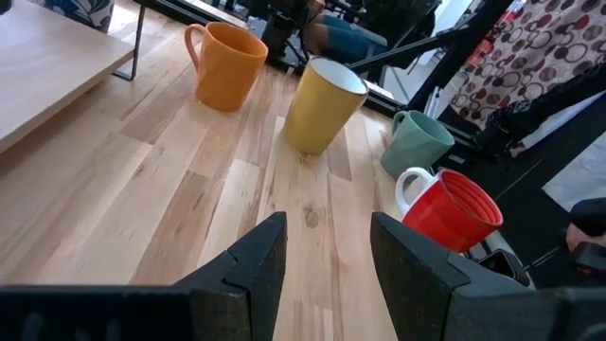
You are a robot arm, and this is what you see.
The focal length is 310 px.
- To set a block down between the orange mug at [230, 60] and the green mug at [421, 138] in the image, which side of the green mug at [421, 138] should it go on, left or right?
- left
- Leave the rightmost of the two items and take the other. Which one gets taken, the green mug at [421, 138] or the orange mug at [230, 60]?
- the orange mug
